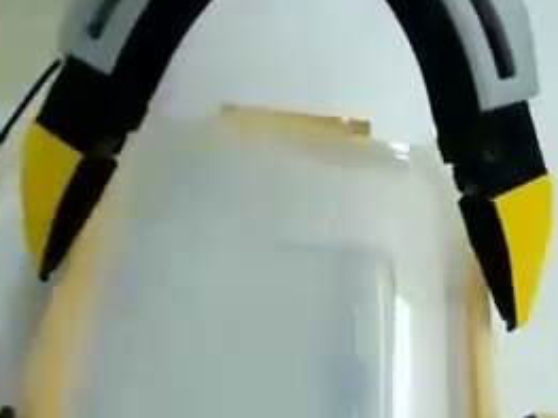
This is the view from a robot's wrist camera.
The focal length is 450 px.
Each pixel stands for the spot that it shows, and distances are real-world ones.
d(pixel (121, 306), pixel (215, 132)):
12.5 centimeters
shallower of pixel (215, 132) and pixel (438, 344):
pixel (438, 344)
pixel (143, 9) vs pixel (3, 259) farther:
pixel (3, 259)
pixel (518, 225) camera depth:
11.9 centimeters
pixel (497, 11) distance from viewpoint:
10.9 centimeters
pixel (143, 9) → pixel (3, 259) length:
18.0 centimeters
